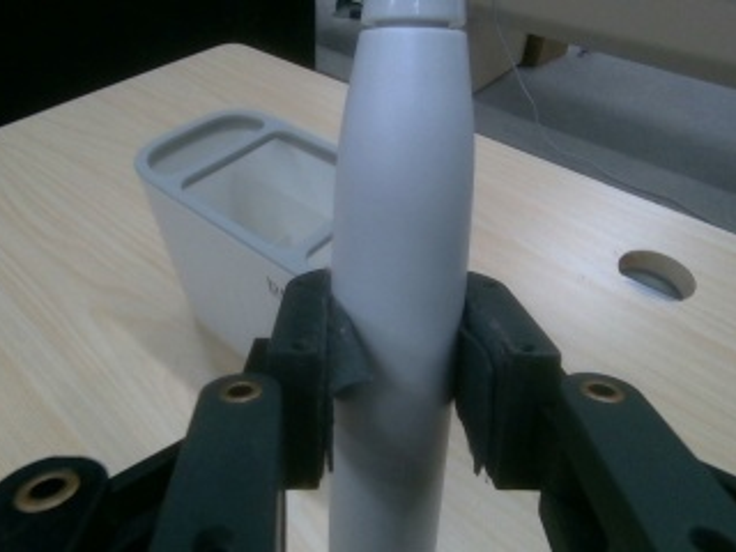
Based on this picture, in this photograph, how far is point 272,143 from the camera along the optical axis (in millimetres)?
263

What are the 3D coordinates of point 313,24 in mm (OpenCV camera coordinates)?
(-149, -692, 1361)

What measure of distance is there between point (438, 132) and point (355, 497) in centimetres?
6.9

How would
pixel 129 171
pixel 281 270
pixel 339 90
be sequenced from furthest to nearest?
pixel 339 90 > pixel 129 171 > pixel 281 270

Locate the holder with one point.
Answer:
[224,217]

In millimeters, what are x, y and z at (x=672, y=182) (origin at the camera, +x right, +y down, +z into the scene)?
(911, -280, 1534)

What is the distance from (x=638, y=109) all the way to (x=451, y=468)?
1.963 m

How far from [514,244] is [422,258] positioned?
0.999 feet

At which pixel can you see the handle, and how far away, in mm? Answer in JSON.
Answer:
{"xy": [401, 231], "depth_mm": 80}

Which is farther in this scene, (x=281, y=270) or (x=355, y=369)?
(x=281, y=270)

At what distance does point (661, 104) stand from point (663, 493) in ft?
7.183

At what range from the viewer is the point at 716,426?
0.275 meters

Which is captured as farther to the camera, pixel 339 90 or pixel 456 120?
pixel 339 90

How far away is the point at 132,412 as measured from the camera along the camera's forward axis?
265 millimetres

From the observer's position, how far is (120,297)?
321 millimetres

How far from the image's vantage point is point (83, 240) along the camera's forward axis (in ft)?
1.174

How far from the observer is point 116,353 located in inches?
11.46

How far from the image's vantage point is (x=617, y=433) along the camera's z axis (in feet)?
0.201

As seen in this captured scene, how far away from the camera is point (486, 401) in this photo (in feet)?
0.252
